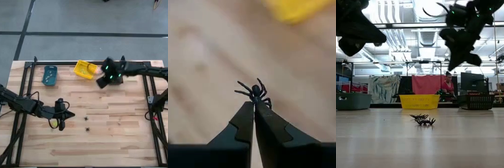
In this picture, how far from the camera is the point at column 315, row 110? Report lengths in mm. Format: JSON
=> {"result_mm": 224}
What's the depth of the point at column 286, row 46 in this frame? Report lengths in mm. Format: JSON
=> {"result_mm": 240}
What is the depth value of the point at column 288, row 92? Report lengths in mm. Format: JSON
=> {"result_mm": 236}
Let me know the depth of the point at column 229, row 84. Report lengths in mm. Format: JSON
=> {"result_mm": 263}
